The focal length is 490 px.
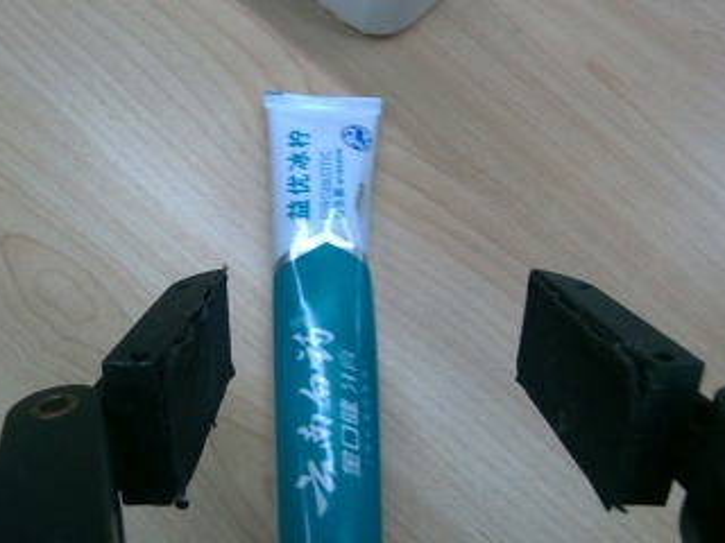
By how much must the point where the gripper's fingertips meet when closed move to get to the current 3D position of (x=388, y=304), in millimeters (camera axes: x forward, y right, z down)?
(70, 7, 4)

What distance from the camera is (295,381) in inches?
5.87

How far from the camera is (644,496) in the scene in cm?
7.3

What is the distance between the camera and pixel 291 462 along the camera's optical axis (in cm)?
14.2

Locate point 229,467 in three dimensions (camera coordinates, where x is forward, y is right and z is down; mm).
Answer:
(158, -44, 64)

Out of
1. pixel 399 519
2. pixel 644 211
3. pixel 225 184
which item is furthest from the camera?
pixel 644 211

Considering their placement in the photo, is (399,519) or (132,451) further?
(399,519)

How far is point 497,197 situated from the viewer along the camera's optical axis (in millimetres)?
203

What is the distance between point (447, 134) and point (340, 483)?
14.2 centimetres

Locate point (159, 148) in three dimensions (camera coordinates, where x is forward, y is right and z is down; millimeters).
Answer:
(185, -79, -48)

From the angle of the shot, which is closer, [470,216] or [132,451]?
[132,451]

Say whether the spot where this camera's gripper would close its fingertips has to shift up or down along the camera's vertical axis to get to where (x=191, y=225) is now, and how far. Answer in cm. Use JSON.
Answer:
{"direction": "up", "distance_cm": 2.6}

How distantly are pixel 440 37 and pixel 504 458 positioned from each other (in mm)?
177

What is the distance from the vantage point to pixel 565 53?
0.230 metres

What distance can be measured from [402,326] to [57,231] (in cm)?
12.9

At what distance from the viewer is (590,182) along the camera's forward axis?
0.698ft

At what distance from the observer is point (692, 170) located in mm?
223

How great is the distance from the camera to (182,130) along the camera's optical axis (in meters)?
0.189

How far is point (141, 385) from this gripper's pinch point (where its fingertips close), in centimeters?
5.8

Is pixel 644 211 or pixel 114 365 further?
pixel 644 211

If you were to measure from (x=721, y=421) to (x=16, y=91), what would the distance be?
233 mm

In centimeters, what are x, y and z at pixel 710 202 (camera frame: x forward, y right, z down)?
(22.0, 15.0, -3.0)

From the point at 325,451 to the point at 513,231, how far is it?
0.375 feet

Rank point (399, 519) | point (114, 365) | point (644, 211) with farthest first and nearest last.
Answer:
point (644, 211) → point (399, 519) → point (114, 365)

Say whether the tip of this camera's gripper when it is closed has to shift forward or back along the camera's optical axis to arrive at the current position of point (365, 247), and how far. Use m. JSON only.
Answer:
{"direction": "forward", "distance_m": 0.058}

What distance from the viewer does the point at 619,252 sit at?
8.10 inches

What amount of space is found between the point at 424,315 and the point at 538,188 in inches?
2.93
